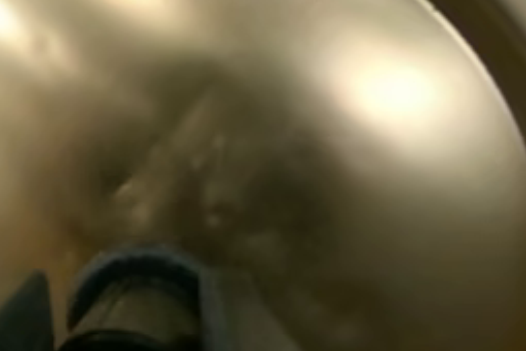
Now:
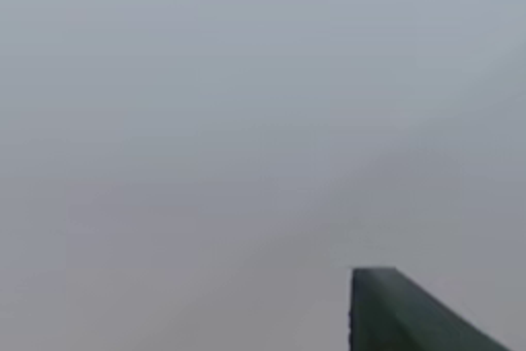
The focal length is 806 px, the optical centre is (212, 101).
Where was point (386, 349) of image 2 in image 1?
on the gripper
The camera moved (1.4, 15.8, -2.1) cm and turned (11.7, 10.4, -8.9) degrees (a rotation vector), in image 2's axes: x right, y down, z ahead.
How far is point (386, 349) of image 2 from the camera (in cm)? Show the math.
In image 1: it moves with the camera, so can't triangulate
Estimated depth ≈ 10.0 cm
